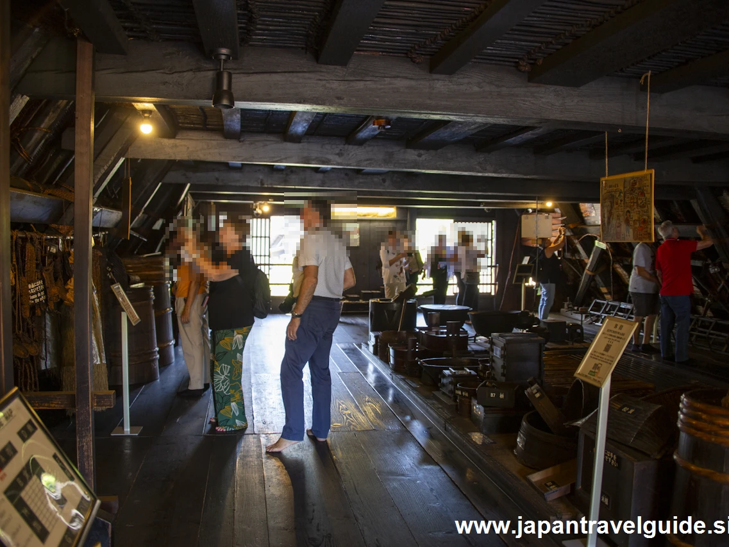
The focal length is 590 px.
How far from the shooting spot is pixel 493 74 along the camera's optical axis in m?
3.53

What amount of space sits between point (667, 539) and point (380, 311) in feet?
19.3

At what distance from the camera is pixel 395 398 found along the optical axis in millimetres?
5438

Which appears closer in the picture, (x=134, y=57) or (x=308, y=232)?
(x=134, y=57)

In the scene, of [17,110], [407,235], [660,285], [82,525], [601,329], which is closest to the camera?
[82,525]

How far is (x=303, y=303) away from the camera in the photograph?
149 inches

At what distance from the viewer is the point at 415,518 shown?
3027 mm

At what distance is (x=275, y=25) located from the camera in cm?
298

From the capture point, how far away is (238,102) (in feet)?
10.8

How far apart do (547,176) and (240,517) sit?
16.3 feet

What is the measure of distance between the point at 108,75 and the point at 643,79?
3.12m

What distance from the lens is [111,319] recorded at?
563cm

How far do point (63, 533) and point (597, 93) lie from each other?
3592 mm

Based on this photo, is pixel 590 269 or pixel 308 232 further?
pixel 590 269

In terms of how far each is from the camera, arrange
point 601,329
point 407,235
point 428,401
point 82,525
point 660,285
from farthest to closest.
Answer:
point 407,235
point 660,285
point 428,401
point 601,329
point 82,525

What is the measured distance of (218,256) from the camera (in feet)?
14.3

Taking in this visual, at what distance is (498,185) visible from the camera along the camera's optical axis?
8.17 m

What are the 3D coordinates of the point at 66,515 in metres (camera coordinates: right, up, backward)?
(-0.81, -0.66, -1.60)

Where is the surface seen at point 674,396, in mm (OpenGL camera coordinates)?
(1634, -650, -3102)

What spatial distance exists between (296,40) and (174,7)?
0.67m

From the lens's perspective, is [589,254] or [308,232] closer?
[308,232]

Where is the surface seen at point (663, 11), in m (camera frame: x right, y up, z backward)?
(1.26, 1.10, -2.48)

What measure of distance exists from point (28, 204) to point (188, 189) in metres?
5.13
